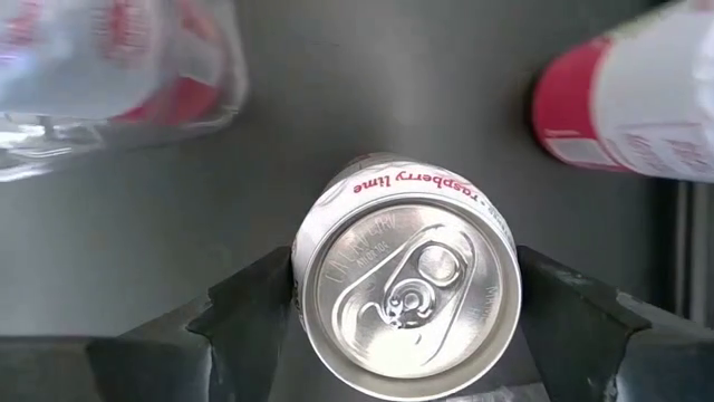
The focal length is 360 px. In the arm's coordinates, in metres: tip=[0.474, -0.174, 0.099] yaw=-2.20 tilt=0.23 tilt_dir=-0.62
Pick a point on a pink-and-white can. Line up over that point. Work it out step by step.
Pink-and-white can: pixel (406, 271)
Where the gripper would land: (395, 264)
Error right in the image ≈ 0.001 m
Error up in the image ≈ 0.004 m
Image right, in the arm's axes = (cos(yaw), sin(yaw)) = (cos(-2.20), sin(-2.20)) = (-0.589, -0.808)
Image up, in the arm's axes = (-sin(yaw), cos(yaw)) = (0.808, -0.589)
Move = error right × image right + error up × image up = 0.001 × (-0.589, -0.808) + 0.004 × (0.808, -0.589) = (0.003, -0.003) m
Target = tip + move = (0.474, -0.174) + (0.003, -0.003) = (0.477, -0.177) m
Distance to move = √(0.003² + (-0.003)²) = 0.004 m
Lined up to begin with (within 0.02 m)? 0.004 < 0.02, so yes
